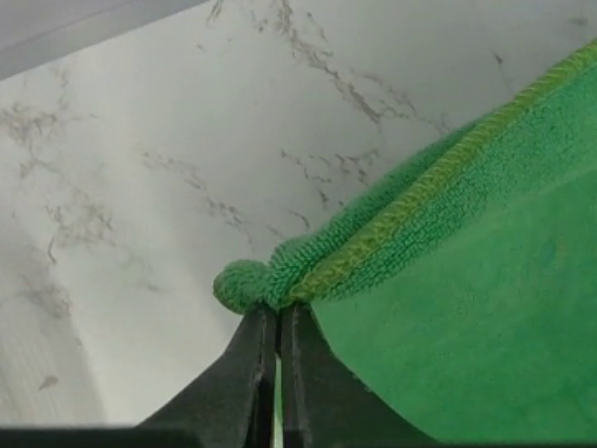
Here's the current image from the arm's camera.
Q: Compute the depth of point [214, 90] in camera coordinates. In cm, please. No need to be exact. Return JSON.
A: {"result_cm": 36}
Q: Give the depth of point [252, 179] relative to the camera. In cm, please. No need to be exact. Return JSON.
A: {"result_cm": 36}
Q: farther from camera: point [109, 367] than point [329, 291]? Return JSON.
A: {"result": true}
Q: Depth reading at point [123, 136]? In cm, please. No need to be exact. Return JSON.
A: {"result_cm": 36}
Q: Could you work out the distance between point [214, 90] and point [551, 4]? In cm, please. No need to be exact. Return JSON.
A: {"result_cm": 19}
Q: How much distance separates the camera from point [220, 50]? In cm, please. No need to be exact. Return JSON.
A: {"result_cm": 37}
